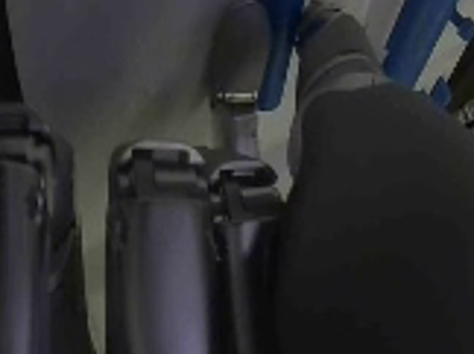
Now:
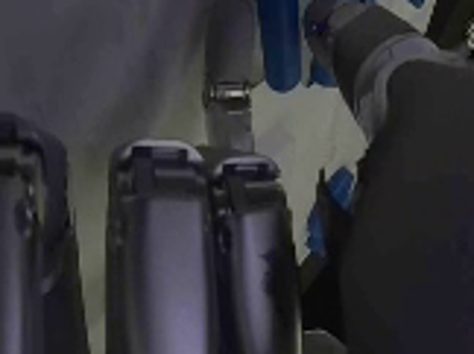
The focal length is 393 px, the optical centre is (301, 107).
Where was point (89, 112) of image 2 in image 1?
[193, 53]
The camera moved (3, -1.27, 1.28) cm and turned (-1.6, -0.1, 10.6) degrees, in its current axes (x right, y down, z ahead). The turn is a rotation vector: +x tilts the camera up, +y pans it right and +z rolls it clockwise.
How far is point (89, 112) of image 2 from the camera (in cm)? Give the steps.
Match in image 1: (193, 53)
Lens distortion: too large to triangulate
Estimated depth: about 11.7 cm
